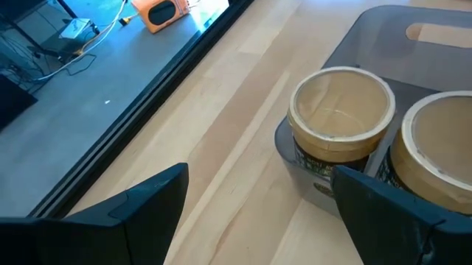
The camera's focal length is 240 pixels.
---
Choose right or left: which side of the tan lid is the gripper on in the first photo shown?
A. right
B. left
B
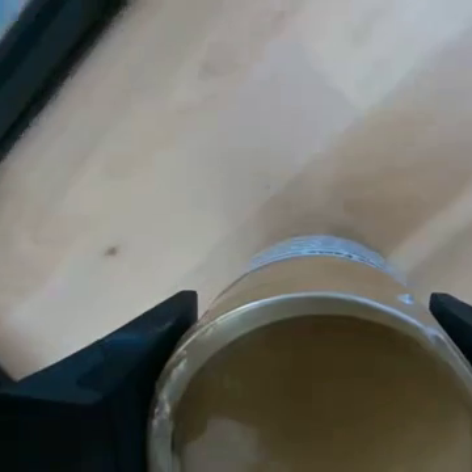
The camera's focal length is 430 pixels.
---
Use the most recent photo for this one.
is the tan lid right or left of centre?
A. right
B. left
A
